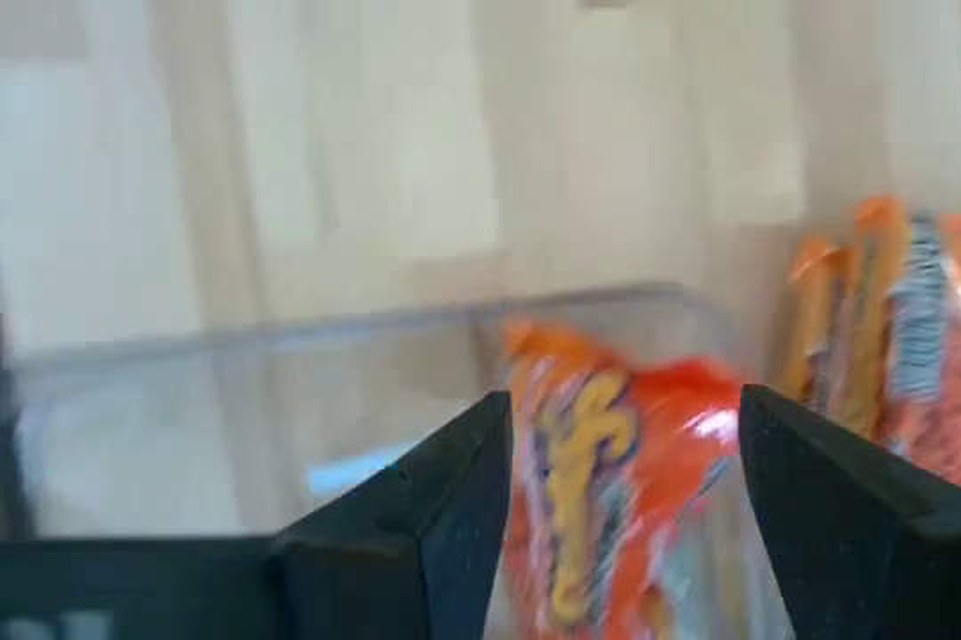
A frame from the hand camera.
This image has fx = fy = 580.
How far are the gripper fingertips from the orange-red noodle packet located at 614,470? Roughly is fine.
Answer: About 8 centimeters
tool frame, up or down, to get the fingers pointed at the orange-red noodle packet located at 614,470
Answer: Down
